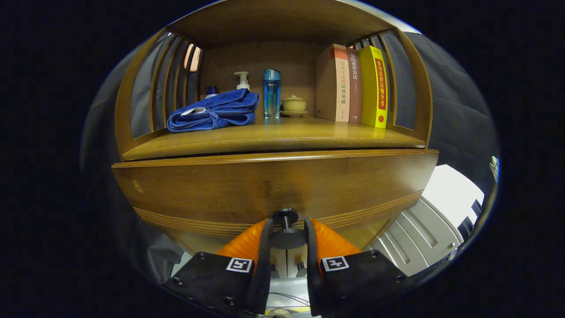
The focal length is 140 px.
**Which is nearer in depth, point [289, 138] or the pump bottle at [242, 81]?**
point [289, 138]

**Which is nearer in depth, the folded blue towel at [214, 112] or the small lidded cup at [294, 104]?**
the folded blue towel

**Which is nearer in depth, the blue bottle at [272, 92] or point [167, 168]?**
point [167, 168]

**Which is nearer in depth, point [267, 172] or point [355, 130]?**
point [267, 172]

**Which is nearer in depth, point [216, 100] or point [198, 177]?**
point [198, 177]

**Measure the straight-line distance from the folded blue towel at [214, 112] to the blue bottle at [272, 92].**
9.8 inches

**Kindly provide the distance between the small lidded cup at [294, 104] and the pump bottle at [242, 81].**
7.9 inches

